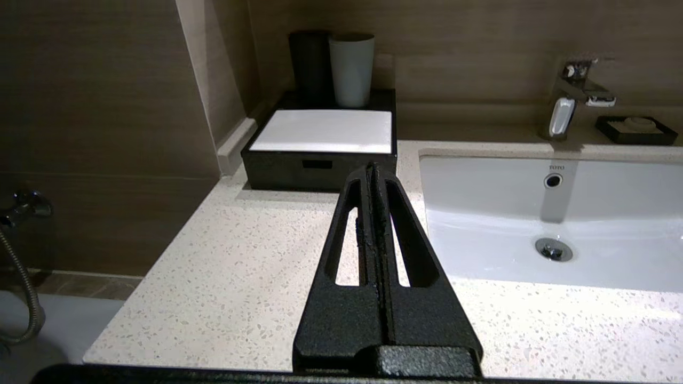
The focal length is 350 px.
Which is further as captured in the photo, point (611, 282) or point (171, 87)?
point (611, 282)

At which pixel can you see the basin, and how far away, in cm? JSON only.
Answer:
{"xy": [555, 167], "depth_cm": 59.8}

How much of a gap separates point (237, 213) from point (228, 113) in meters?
0.185

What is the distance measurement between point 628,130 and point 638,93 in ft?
0.264

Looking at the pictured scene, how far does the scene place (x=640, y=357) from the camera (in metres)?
0.287

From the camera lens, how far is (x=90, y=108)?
508mm

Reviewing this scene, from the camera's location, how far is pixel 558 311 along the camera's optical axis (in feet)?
1.067

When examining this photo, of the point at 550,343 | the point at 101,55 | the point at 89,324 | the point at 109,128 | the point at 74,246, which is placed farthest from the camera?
the point at 74,246

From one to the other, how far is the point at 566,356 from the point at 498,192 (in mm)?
382

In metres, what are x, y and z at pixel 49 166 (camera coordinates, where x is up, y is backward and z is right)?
(0.050, -0.588, -0.502)

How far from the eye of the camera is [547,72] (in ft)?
2.029

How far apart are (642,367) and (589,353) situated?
0.036 meters

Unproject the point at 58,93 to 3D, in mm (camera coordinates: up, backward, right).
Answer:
(149, -499, -413)

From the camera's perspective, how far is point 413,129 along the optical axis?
66.4cm

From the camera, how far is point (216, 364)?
297 mm

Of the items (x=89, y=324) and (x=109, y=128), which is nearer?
(x=109, y=128)

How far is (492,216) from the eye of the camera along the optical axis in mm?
647

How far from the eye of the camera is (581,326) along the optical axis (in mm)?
311
